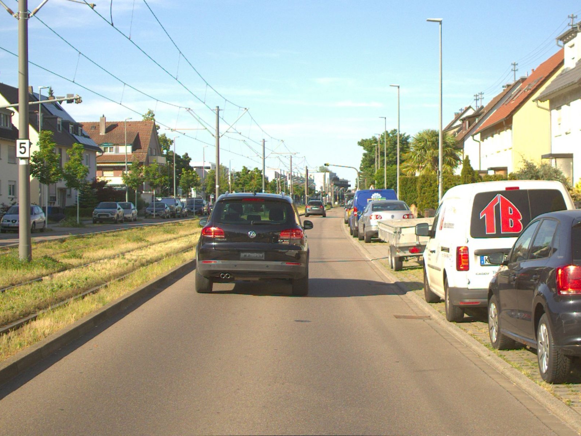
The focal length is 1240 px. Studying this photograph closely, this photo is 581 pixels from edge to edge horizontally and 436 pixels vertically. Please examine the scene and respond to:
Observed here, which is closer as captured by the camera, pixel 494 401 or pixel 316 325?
pixel 494 401

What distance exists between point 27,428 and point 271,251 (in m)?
10.7

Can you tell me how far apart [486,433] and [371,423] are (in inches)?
34.8

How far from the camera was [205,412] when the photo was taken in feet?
30.1

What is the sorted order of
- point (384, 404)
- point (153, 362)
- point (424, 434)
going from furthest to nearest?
1. point (153, 362)
2. point (384, 404)
3. point (424, 434)

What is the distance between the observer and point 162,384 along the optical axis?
422 inches

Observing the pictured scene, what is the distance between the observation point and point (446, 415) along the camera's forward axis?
923 centimetres

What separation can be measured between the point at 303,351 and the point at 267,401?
3.36m

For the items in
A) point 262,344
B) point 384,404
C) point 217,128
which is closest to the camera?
point 384,404

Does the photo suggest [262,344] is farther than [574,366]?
Yes

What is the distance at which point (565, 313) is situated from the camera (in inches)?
398

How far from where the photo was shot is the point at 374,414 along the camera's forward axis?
30.2 ft

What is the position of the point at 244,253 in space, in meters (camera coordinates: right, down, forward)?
(-0.71, 0.54, 19.11)

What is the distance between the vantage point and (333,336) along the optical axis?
14550mm

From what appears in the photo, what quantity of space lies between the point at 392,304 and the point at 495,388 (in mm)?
8685

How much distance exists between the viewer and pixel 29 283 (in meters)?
22.2

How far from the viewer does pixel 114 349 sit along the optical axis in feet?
42.4

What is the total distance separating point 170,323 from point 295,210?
4.32m

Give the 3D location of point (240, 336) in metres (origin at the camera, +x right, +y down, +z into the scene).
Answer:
(-0.58, 1.36, 14.35)

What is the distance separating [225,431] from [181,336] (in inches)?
236

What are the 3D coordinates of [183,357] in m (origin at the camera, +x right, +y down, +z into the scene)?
(-1.07, 1.38, 12.45)

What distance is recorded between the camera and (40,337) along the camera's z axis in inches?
528

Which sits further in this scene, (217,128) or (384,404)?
(217,128)
